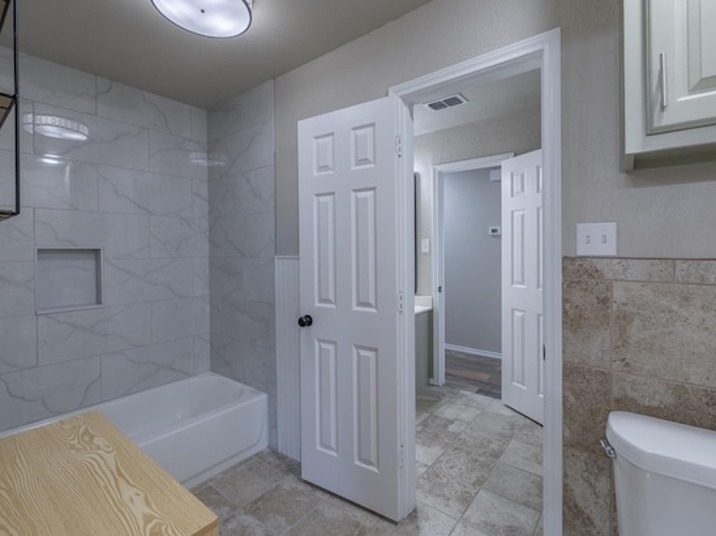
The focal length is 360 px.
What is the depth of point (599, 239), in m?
1.210
